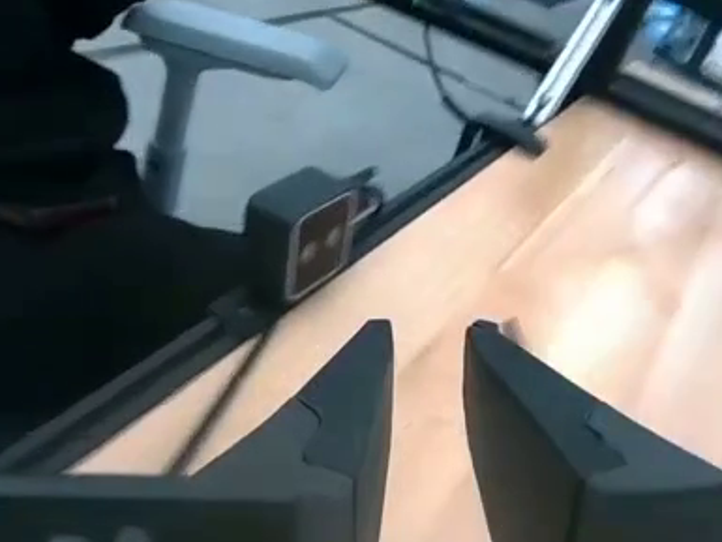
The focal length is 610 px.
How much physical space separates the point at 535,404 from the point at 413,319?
8.51 inches

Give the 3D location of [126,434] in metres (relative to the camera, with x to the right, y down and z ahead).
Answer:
(-0.082, 0.057, 0.215)

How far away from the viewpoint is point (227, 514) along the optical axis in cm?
3.4

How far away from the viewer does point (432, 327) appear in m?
0.289

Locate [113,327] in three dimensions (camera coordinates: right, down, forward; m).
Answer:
(-0.109, 0.025, 0.271)

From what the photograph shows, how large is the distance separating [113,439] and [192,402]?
1.18 inches

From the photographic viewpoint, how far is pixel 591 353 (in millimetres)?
298

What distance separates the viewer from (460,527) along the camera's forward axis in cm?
21.3

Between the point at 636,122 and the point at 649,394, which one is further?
the point at 636,122

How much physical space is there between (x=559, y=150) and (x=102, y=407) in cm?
38.4

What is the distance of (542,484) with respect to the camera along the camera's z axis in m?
0.070

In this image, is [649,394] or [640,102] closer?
[649,394]

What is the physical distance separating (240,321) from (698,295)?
0.890ft

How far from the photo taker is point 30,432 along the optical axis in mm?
207

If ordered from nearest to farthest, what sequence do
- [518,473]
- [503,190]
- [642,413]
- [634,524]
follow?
[634,524], [518,473], [642,413], [503,190]

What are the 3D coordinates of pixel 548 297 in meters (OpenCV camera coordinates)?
(0.101, 0.014, 0.326)

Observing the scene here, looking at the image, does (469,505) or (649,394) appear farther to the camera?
(649,394)

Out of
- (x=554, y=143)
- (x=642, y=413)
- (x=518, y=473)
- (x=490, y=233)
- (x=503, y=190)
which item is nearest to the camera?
(x=518, y=473)

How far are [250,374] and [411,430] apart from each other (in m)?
0.068

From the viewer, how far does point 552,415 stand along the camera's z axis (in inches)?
2.80

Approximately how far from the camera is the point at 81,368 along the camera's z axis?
25.1cm

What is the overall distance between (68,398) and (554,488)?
0.719ft

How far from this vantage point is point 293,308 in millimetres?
279
